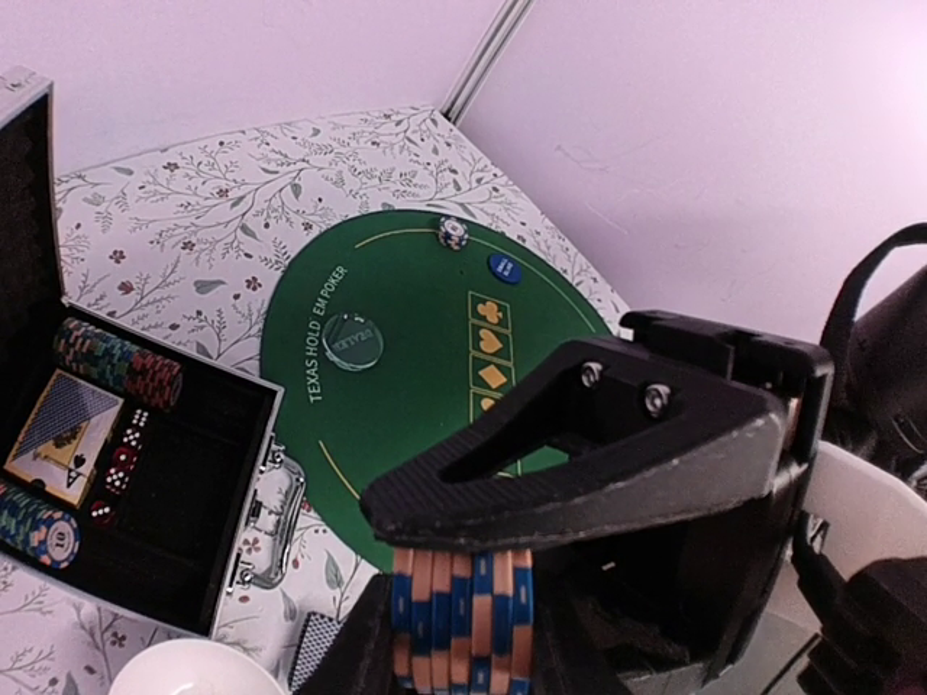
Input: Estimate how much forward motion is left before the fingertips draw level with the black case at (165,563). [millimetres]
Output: That'd be 119 mm.
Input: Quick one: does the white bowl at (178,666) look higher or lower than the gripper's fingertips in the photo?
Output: The white bowl at (178,666) is lower in the photo.
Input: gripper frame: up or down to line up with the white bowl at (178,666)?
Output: The gripper should go down.
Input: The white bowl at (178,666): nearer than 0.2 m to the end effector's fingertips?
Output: no
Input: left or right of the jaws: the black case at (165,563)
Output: That's left.
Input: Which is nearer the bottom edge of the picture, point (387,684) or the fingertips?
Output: Point (387,684) is nearer the bottom of the picture than the fingertips.
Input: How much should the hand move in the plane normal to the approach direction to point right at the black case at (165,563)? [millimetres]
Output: Go 202 mm left and 169 mm down.
